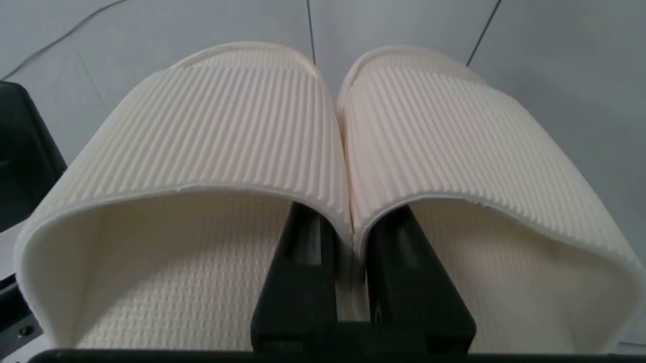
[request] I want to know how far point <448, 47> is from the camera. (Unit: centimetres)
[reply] 29.0cm
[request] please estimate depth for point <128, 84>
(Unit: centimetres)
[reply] 105.8cm
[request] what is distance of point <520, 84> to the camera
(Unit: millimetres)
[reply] 250mm
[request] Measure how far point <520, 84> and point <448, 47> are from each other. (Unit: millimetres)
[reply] 71mm
